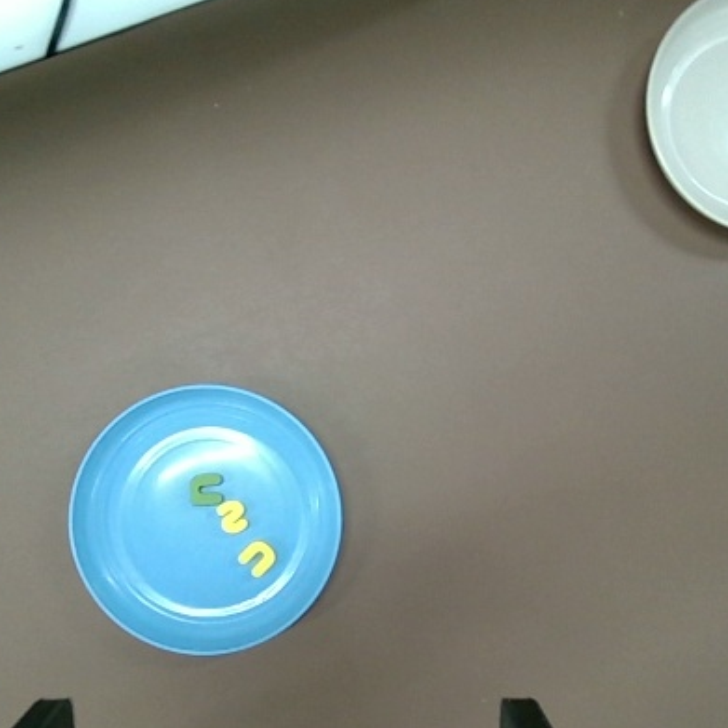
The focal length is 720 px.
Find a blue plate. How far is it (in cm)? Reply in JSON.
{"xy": [207, 499], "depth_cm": 54.8}
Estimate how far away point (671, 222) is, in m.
0.568
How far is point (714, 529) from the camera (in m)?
0.572
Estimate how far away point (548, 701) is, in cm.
56.7
